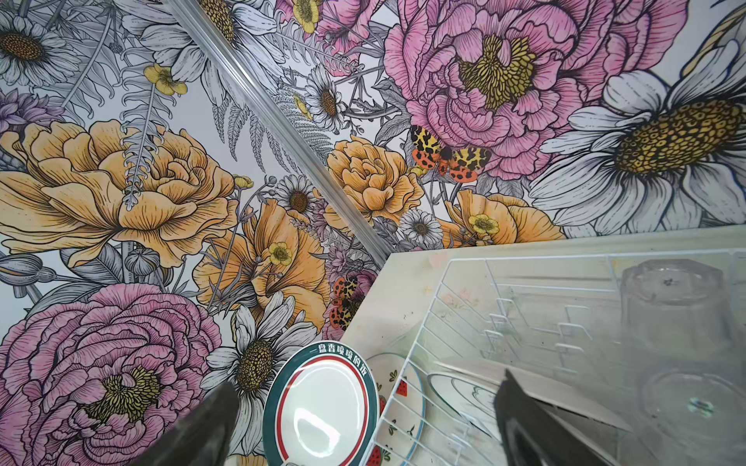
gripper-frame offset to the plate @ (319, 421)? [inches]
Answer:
Left: 2.7 in / down: 13.2 in / forward: 7.7 in.
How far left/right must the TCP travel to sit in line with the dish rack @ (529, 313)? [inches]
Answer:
Right: 10.6 in.
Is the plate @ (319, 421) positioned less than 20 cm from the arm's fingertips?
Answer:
No.
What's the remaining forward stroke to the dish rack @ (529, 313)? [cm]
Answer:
26.8 cm.
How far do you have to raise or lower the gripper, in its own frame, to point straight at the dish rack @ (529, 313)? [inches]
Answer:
Down: 7.5 in.
